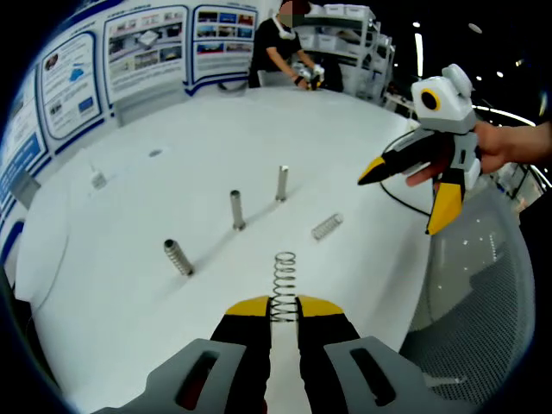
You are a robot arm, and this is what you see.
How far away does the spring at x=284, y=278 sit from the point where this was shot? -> 18.8 cm
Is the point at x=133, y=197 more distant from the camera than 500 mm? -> No
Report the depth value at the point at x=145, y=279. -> 16.7 cm
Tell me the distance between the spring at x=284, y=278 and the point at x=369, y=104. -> 150.6 cm
